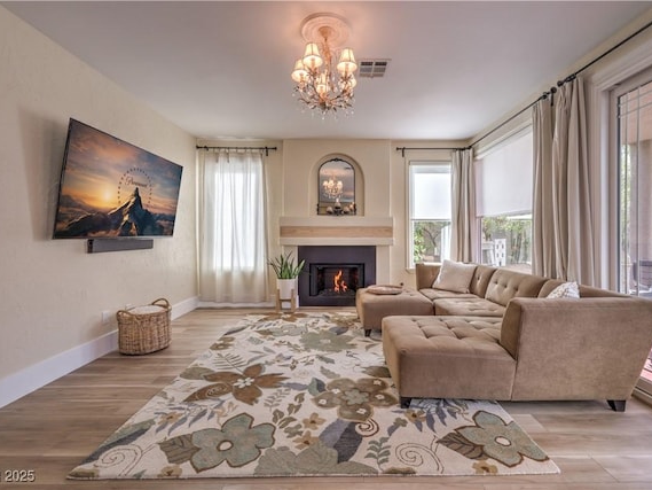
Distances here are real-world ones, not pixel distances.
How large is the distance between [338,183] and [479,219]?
2.34m

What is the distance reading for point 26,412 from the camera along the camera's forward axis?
218cm

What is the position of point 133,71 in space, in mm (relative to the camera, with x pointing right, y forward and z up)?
(-1824, 3103, 1648)

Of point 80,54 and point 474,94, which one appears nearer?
point 80,54

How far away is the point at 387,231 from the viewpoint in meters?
5.19

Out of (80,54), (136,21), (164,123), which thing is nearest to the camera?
(136,21)

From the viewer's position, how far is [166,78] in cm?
322

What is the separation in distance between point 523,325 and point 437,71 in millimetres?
2409

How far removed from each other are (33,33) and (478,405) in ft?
13.8

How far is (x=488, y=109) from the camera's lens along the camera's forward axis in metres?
3.92

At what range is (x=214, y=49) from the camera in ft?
8.87

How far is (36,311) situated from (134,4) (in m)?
2.35

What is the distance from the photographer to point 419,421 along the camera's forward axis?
1932 mm

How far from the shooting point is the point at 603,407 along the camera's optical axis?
2.07 metres

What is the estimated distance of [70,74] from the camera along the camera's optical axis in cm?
283

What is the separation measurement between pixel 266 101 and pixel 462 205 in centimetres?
333

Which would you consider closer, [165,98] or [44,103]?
[44,103]

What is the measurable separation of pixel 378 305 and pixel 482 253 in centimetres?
246

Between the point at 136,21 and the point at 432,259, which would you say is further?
the point at 432,259

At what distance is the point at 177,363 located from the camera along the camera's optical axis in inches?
116

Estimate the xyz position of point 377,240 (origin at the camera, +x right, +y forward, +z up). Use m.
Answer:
(0.86, 5.17, 0.08)

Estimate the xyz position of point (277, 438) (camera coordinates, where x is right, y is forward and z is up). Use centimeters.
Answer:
(-27, 181, -109)

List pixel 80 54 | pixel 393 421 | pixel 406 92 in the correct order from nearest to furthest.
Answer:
1. pixel 393 421
2. pixel 80 54
3. pixel 406 92
